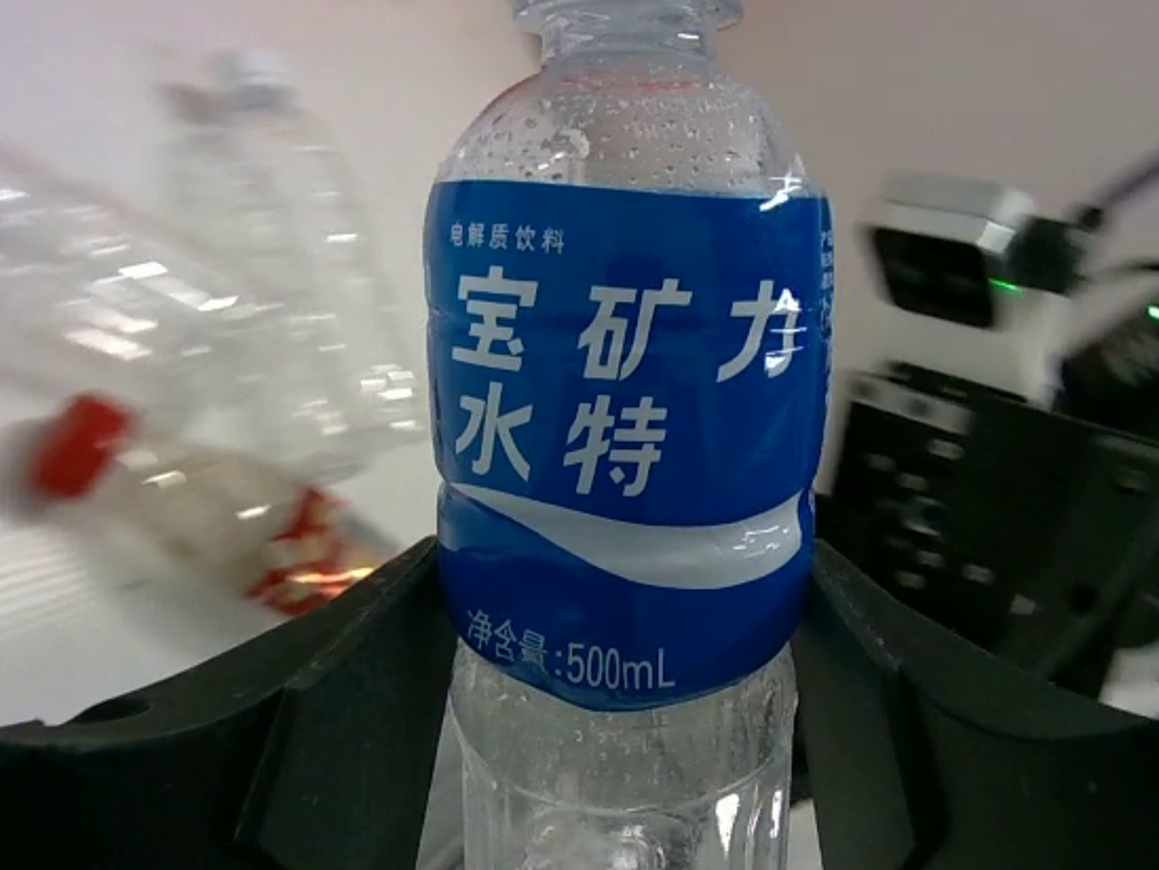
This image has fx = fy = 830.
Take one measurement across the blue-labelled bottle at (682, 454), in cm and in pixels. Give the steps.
Real span ≈ 5.3 cm
Edges: (438, 454), (818, 454)
Apparent span = 818 − 438 = 380 px
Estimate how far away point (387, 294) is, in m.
0.493
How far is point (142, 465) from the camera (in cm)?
32.4
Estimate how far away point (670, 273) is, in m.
0.097
